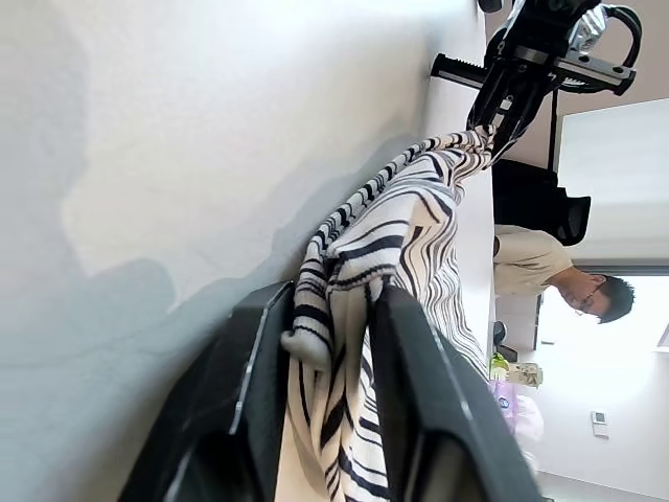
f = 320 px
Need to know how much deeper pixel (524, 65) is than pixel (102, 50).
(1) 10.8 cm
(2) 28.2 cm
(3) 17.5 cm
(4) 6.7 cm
(3)
